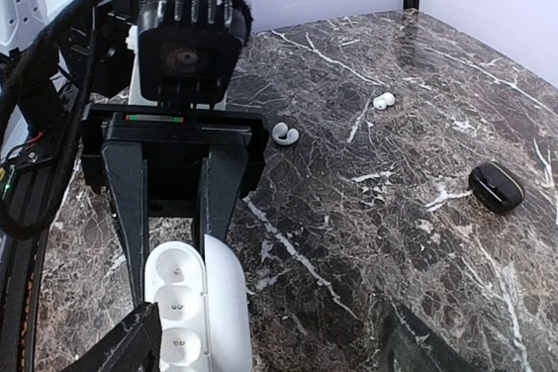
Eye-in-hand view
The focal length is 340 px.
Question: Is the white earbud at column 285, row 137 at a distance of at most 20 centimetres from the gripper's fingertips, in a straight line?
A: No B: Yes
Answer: A: No

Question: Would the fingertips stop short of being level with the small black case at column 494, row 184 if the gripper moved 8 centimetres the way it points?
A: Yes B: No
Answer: A: Yes

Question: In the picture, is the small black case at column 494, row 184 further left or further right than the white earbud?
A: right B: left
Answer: A: right

